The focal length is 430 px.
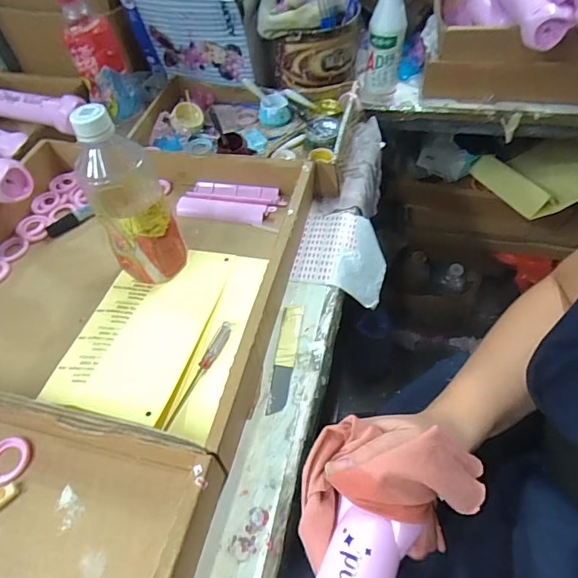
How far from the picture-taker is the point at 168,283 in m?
0.46

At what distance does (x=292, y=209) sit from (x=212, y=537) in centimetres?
30.5

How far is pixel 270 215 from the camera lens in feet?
1.72

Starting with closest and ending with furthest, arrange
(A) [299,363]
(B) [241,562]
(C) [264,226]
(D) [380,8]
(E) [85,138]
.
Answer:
(B) [241,562]
(E) [85,138]
(A) [299,363]
(C) [264,226]
(D) [380,8]

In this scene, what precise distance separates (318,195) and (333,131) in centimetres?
11.8

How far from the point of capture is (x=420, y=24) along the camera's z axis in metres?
0.74

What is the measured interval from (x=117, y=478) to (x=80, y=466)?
0.04 metres

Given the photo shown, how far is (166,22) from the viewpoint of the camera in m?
0.58

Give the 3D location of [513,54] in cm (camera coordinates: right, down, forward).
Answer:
(30.3, -31.7, 59.1)

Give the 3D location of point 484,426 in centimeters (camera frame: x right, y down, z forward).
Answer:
(13.0, 9.2, 29.7)

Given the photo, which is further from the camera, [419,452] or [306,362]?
[306,362]

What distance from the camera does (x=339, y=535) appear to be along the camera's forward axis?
23.7 centimetres

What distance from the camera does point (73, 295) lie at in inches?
18.53

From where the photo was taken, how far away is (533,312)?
36.6 centimetres

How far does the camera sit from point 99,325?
16.91 inches

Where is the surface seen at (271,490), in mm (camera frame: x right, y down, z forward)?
(-14, 159, 346)

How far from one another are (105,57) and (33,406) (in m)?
0.43

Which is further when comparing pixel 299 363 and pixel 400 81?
pixel 400 81

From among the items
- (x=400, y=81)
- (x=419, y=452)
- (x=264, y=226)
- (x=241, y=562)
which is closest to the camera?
(x=419, y=452)

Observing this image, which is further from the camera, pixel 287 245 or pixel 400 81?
pixel 400 81

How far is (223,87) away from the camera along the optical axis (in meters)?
0.66

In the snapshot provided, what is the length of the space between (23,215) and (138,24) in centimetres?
30.8

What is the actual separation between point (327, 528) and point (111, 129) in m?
0.33
